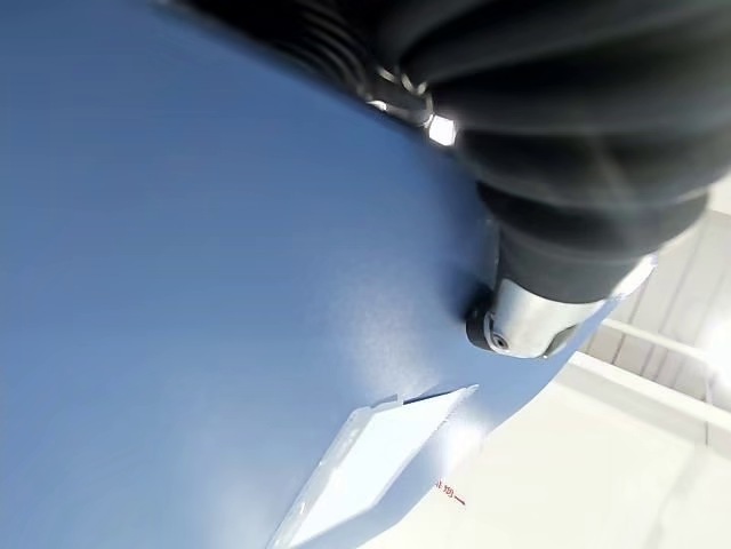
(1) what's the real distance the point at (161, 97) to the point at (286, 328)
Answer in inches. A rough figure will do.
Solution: Best guess: 2 in.
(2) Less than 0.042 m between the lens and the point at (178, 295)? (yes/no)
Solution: no
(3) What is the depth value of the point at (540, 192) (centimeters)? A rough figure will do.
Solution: 7 cm, roughly.
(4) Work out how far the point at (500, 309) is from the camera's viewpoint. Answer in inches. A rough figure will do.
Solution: It's roughly 4 in from the lens.
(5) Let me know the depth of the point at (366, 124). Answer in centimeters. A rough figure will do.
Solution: 6 cm, roughly.
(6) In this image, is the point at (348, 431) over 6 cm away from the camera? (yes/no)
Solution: yes
